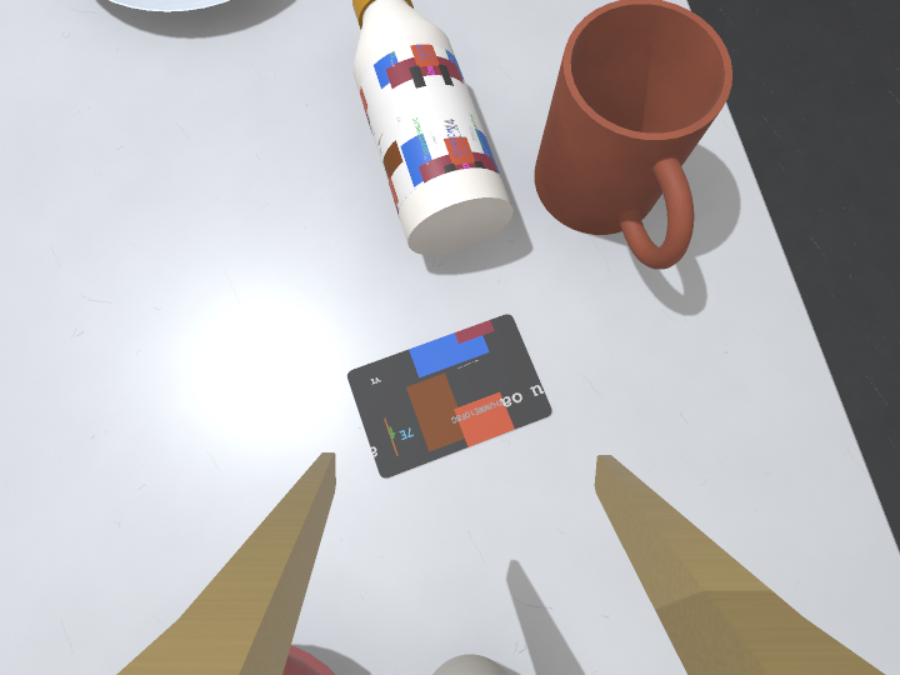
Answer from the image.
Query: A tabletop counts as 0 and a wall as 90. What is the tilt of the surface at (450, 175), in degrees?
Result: 2 deg
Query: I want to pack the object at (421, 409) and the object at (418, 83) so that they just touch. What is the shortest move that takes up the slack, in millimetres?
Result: 39 millimeters
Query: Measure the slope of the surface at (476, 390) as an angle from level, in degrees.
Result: 0 deg
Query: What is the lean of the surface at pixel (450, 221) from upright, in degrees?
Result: 0 deg
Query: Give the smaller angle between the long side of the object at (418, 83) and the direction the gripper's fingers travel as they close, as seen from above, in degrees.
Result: 72 deg
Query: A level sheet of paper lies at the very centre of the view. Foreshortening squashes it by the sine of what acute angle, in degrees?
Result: 75 deg
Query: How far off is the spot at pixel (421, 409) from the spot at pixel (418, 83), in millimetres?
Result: 149 millimeters
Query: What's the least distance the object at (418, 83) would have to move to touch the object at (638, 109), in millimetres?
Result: 23 millimeters
